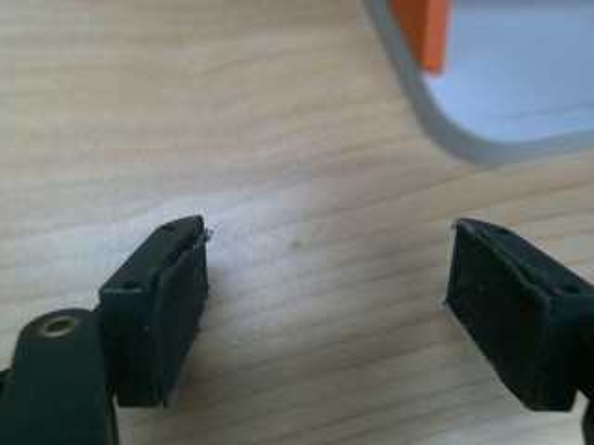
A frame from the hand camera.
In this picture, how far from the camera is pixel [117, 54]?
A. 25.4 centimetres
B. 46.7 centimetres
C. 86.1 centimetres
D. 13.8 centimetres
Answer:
D
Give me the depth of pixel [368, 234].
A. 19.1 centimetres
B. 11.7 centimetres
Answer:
B
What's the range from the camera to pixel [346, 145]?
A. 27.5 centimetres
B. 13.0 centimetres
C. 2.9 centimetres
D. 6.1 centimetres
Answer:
B
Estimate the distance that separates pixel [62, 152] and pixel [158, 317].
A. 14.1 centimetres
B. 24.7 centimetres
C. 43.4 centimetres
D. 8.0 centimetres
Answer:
D
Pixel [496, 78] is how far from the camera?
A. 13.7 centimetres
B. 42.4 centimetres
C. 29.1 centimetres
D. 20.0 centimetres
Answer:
A
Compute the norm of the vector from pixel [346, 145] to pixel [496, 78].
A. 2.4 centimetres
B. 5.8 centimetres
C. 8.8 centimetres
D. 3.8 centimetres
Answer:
B
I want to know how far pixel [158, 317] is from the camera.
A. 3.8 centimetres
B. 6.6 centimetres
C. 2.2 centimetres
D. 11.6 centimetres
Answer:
B
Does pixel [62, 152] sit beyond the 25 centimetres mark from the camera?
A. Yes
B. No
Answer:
B
